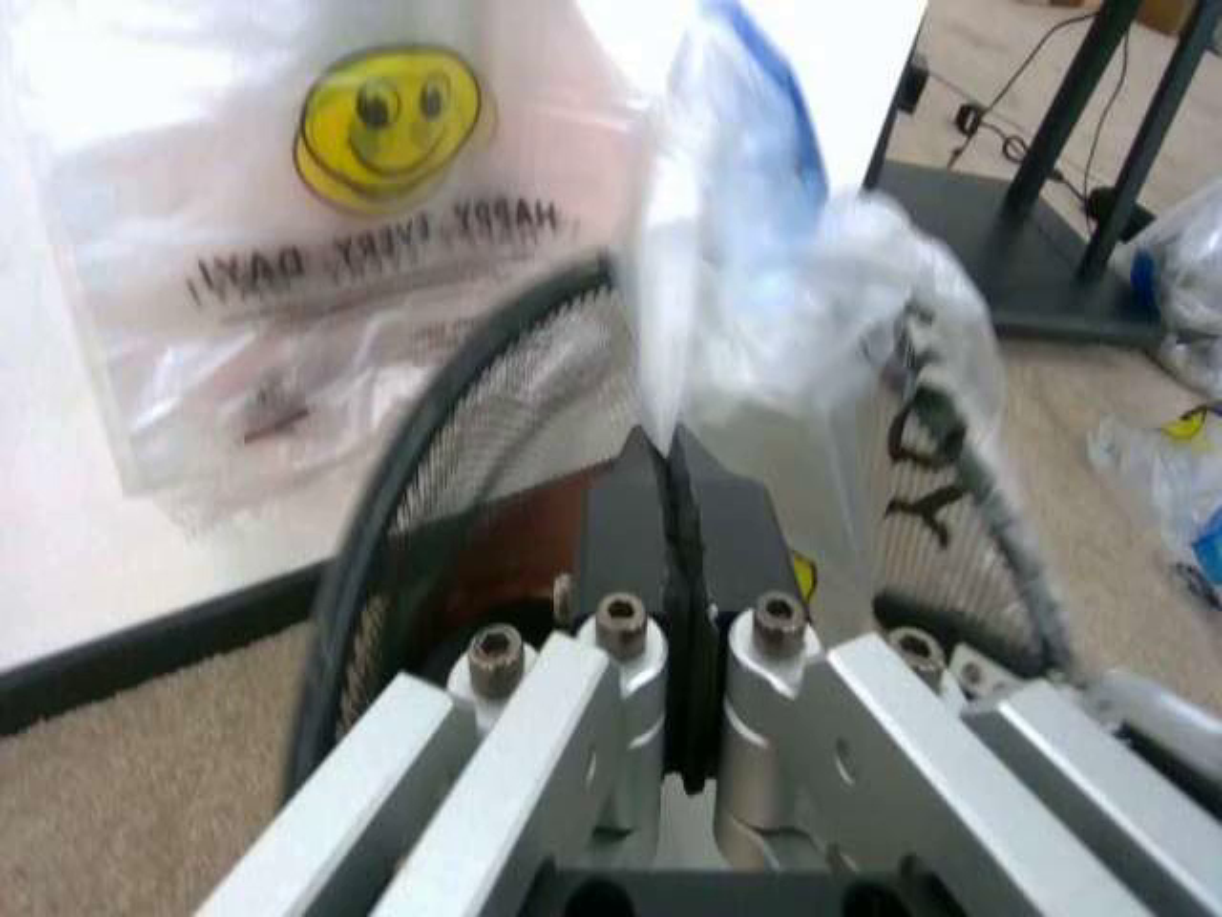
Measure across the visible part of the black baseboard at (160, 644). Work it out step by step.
Actual size: about 4.1 cm
Edge pixels: (151, 621), (170, 671)
Apparent size = sqrt((170 - 151)^2 + (671 - 621)^2) = 53 px
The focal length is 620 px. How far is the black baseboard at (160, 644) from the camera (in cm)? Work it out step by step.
Distance = focal length * actual size / apparent size = 620 * 4.1 / 53 = 48.0 cm
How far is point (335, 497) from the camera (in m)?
0.515
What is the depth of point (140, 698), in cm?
50.2
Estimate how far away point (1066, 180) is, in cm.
147.5
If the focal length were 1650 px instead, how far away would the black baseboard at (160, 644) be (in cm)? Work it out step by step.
Distance = focal length * actual size / apparent size = 1650 * 4.1 / 53 = 127.6 cm
